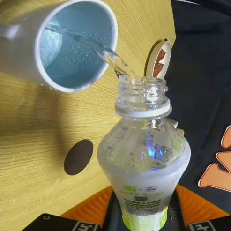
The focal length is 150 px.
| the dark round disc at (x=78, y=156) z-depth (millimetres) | 346 |
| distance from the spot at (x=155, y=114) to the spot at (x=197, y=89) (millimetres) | 675 |
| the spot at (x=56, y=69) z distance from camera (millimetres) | 154 |
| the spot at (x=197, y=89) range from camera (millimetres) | 632 |
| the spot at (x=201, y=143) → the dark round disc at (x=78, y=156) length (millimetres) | 533 |
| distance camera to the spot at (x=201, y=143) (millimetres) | 598 |
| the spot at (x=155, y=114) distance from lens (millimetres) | 78 |
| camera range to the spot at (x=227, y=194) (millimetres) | 509 |
